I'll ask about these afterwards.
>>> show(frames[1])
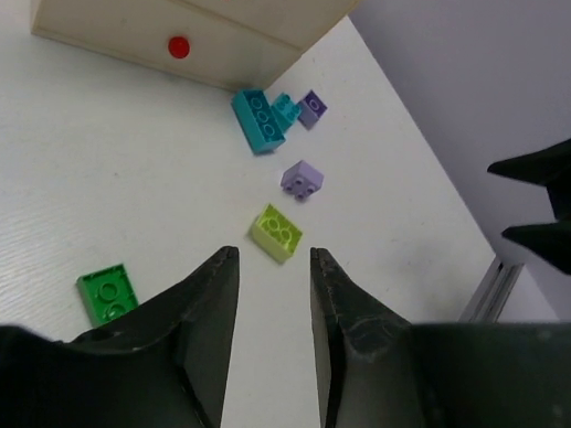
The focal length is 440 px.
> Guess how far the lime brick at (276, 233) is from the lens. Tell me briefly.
Roughly 41.0 cm.
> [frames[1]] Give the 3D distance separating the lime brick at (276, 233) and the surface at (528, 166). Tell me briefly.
Approximately 24.4 cm.
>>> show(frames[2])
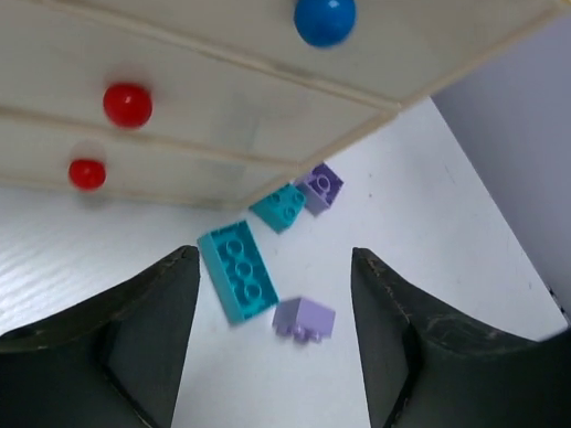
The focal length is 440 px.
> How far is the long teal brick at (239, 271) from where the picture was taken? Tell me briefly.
Roughly 29.9 cm from the viewpoint.
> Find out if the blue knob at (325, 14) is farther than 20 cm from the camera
Nope
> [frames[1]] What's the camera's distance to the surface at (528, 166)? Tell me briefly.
Estimated at 40.0 cm.
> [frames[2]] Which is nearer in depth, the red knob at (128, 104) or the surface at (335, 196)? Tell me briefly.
The closer one is the red knob at (128, 104).
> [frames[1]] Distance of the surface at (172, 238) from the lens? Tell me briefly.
Around 36.3 cm.
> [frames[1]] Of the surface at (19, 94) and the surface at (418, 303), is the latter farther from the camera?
Yep
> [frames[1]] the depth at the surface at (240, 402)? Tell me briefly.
It's about 34.5 cm away.
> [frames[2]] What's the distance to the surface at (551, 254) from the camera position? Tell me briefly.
Estimated at 58.8 cm.
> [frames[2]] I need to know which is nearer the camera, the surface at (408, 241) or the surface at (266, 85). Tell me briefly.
The surface at (266, 85) is closest.
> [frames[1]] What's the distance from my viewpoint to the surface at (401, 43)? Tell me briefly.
Its depth is about 73.8 cm.
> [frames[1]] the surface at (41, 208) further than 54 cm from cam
Nope
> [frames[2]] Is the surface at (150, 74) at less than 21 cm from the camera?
Yep
